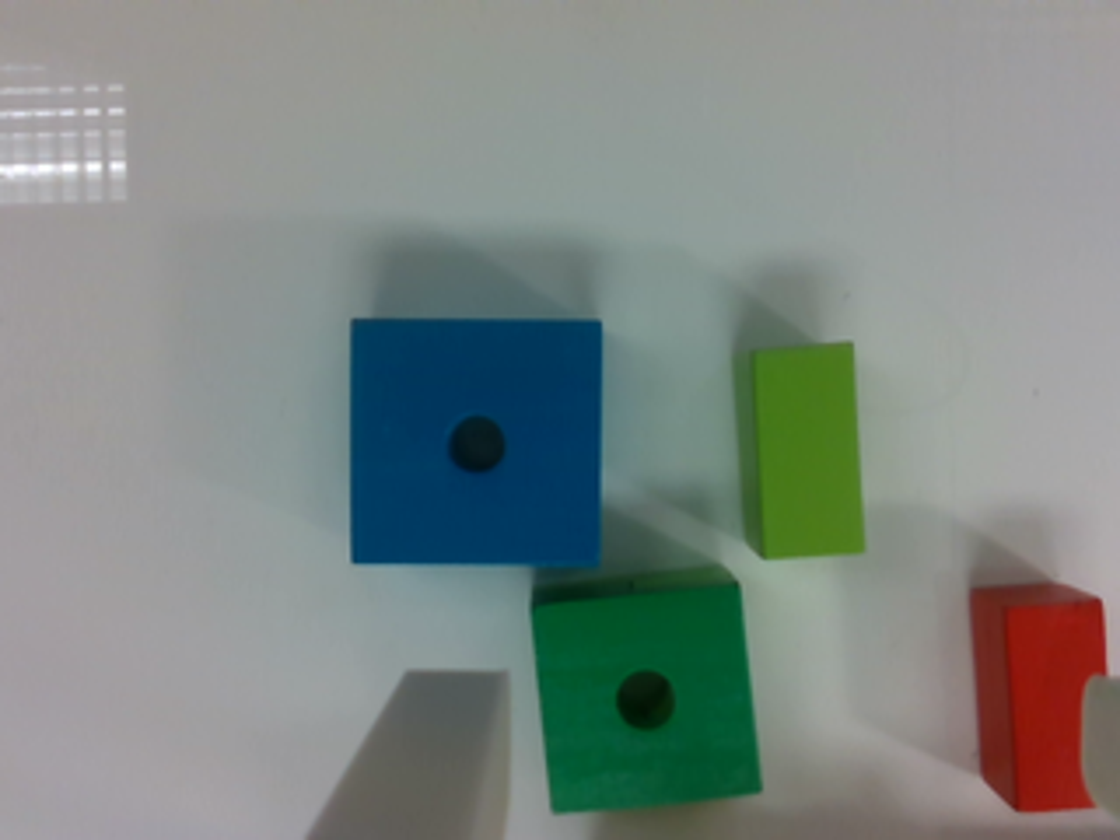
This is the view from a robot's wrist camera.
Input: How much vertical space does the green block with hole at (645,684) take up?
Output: It stands 29mm high.
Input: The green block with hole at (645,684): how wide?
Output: It measures about 59mm.
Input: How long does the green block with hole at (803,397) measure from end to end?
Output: About 58mm.
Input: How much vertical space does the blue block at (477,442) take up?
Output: Its top is 29mm up.
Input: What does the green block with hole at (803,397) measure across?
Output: 28mm
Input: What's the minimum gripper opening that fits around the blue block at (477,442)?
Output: Just about 69mm.
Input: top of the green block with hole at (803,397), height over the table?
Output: Its top is 28mm up.
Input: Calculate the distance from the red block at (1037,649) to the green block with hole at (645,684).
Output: I'd say 112mm.
